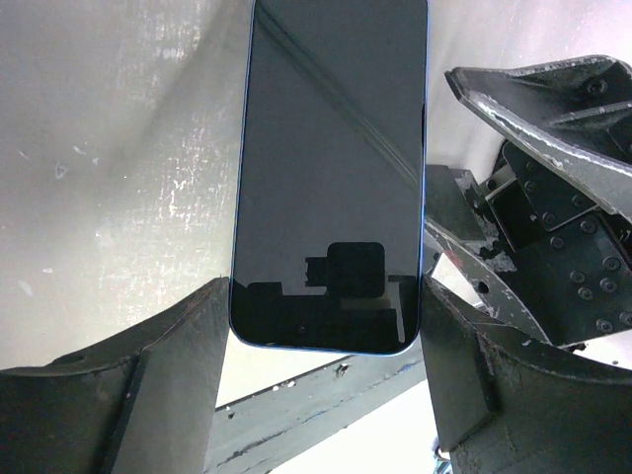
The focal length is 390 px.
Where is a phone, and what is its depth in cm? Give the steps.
Location: (328, 254)
Opposite edges: (240, 172), (423, 177)
Apparent size = √((423 − 240)² + (177 − 172)²) = 183 px
True size ≈ 6.6 cm
Depth = focal length × true size / apparent size = 390 × 6.6 / 183 = 14.1 cm
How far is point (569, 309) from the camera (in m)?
0.181
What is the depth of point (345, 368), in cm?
38.2
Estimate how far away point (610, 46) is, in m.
0.448
